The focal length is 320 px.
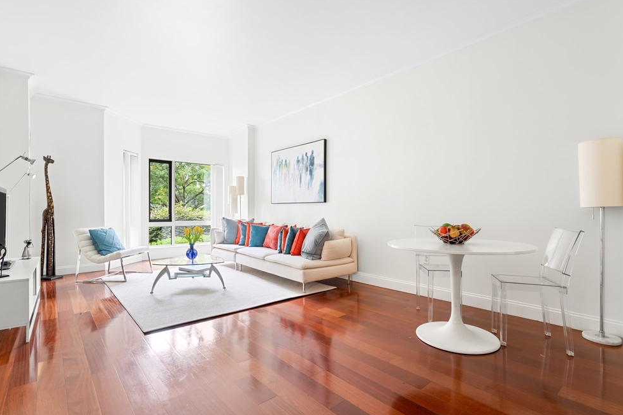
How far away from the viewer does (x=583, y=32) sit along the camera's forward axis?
8.89 feet

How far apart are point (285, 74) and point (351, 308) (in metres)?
3.04

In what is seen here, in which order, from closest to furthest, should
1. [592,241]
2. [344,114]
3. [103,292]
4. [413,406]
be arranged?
[413,406]
[592,241]
[103,292]
[344,114]

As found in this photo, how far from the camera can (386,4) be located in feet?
9.12

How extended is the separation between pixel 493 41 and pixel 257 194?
15.8 feet

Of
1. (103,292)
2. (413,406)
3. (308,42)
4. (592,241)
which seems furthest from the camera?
(103,292)

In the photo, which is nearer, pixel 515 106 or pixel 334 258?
pixel 515 106

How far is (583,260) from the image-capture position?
8.86ft

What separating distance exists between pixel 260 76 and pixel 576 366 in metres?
4.27

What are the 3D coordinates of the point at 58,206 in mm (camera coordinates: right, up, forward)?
(-4042, 14, 5028)

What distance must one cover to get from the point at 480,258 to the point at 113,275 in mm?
5246

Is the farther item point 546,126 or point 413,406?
point 546,126

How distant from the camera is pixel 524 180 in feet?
9.93

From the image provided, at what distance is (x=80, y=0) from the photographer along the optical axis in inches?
106

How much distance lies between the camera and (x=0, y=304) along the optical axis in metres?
2.38

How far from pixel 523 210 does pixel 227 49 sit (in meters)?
3.48

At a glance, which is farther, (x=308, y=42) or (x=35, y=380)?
(x=308, y=42)

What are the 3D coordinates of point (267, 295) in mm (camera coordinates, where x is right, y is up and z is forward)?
(-533, -1074, 3849)

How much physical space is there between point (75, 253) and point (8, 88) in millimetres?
2524

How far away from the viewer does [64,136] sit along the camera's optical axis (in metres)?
5.08

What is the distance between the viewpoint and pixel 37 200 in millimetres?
4809

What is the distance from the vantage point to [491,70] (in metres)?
3.26

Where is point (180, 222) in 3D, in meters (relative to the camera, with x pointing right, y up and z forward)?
(-2.98, -0.34, 7.18)
